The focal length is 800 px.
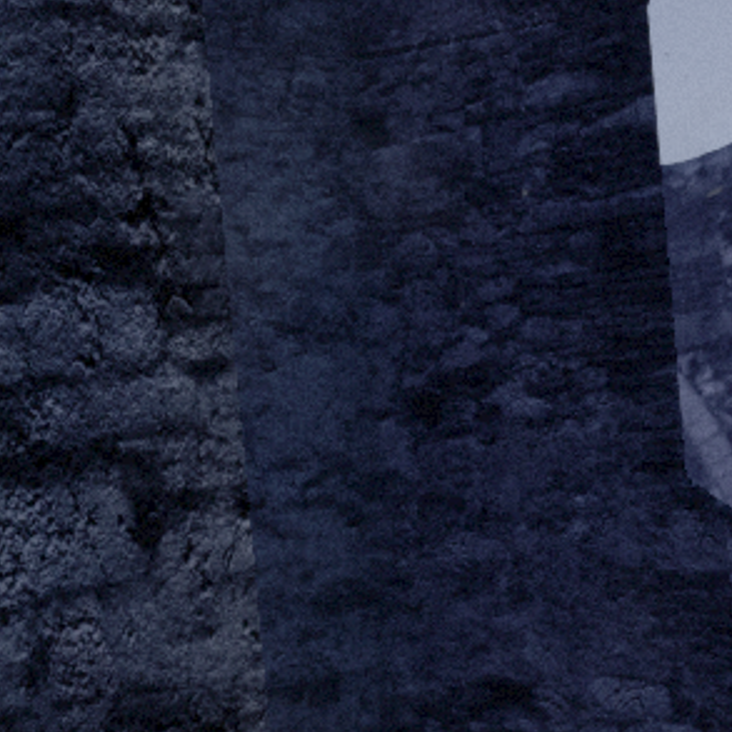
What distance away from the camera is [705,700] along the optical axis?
432cm

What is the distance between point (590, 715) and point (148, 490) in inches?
147

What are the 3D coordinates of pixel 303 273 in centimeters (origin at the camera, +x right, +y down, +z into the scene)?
(-36, -47, 438)

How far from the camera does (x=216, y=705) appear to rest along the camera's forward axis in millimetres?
1407

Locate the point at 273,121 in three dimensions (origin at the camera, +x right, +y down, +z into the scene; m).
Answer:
(-0.52, -1.25, 4.36)

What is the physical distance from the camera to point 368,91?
15.3 feet

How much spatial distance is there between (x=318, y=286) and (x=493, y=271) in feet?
3.01

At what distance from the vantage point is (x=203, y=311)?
1.47 m

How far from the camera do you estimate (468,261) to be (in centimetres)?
456

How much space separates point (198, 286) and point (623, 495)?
3.45 metres

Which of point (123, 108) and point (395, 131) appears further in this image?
point (395, 131)

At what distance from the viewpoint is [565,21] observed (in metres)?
4.55

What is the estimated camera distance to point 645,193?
4.48m

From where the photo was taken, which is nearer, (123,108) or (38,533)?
(38,533)

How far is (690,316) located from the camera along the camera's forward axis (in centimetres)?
731

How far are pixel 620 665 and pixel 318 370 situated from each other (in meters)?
2.20

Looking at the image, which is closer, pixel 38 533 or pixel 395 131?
pixel 38 533

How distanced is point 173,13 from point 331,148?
3.09m

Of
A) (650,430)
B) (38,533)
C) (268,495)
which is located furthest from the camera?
(650,430)

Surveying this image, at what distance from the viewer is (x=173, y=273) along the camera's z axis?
1443 millimetres

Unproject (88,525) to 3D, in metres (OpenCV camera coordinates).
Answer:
(-0.48, 0.28, 1.31)

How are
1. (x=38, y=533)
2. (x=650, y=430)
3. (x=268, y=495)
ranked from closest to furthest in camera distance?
(x=38, y=533)
(x=268, y=495)
(x=650, y=430)

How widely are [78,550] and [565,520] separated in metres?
3.50
